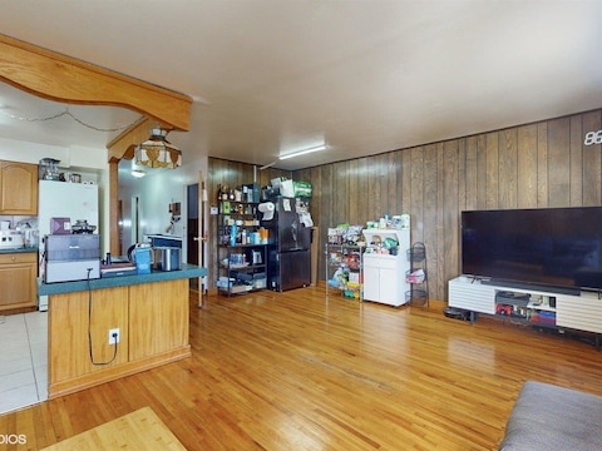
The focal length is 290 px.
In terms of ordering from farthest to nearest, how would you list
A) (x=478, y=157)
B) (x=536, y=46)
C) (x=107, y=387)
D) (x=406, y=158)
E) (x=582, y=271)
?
(x=406, y=158)
(x=478, y=157)
(x=582, y=271)
(x=107, y=387)
(x=536, y=46)

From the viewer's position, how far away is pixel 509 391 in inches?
84.9

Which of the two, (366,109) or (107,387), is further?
(366,109)

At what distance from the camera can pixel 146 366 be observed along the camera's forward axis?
2.76 meters

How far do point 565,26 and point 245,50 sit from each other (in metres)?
2.13

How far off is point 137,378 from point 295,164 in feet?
15.5

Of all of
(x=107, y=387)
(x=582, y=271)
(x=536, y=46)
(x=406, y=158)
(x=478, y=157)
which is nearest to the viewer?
(x=536, y=46)

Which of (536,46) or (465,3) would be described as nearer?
(465,3)

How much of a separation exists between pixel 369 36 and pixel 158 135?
2155 millimetres

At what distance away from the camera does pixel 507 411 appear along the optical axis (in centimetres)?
193

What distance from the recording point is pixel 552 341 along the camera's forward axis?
9.91 feet

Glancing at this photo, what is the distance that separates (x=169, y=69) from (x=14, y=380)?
2845 mm

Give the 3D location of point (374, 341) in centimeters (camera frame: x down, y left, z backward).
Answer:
(129, -83, -322)

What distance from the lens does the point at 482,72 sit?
2320mm

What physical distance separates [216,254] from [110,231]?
5.74 feet

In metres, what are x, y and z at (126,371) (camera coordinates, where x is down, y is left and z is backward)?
(1.25, 1.48, -2.66)

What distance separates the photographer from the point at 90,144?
190 inches

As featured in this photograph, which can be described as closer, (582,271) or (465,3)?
(465,3)

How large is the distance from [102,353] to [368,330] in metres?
2.67

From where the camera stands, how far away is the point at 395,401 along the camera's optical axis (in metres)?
2.11

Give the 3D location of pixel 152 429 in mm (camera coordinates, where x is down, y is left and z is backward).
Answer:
(1163, 836, -1757)

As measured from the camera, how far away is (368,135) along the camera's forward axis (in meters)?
4.17

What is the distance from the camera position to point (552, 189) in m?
3.34
